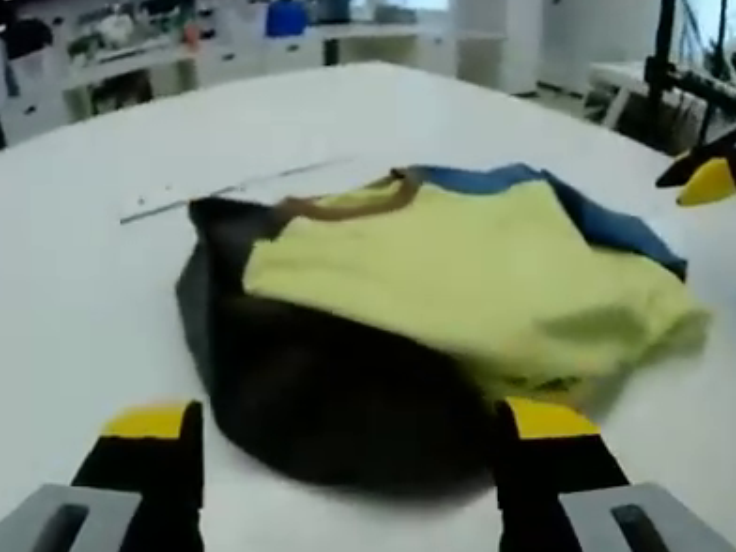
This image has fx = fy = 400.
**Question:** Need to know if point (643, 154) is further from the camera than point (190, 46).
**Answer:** No

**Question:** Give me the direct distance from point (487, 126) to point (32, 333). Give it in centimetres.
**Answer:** 60.4 centimeters

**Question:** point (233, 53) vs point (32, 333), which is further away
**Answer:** That's point (233, 53).

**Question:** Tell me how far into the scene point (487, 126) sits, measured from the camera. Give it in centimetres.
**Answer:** It's roughly 54.9 centimeters from the lens.

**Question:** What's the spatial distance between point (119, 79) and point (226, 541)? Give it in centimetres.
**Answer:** Approximately 468.8 centimeters.

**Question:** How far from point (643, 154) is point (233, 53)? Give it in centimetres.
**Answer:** Around 212.3 centimeters, point to point.

